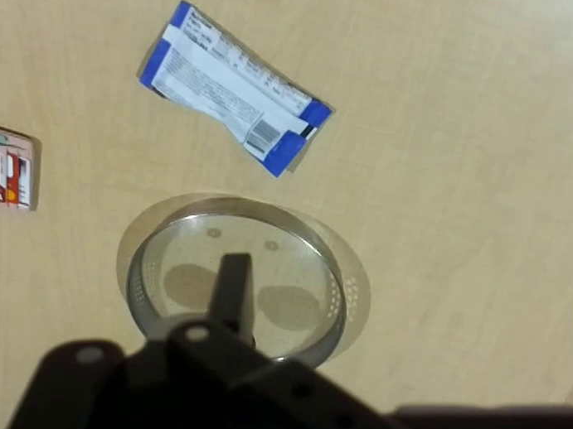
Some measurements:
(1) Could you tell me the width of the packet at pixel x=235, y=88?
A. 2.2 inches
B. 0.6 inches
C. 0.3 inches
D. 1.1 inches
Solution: A.
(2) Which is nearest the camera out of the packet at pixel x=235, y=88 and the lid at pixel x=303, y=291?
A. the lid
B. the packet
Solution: B.
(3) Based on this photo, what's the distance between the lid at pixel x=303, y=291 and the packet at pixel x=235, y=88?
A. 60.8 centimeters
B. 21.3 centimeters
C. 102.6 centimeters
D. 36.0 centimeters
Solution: B.
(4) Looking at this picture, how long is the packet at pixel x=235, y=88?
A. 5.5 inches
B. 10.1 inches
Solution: A.
